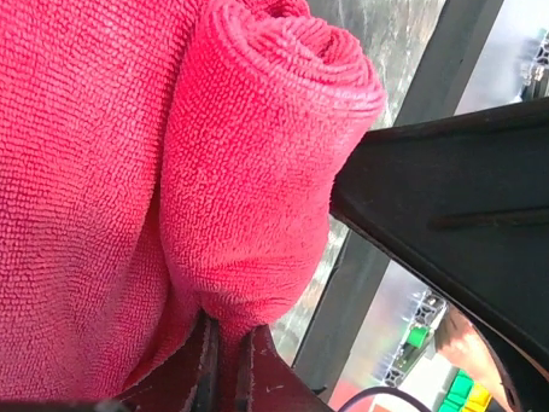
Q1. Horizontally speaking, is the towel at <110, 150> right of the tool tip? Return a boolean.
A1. false

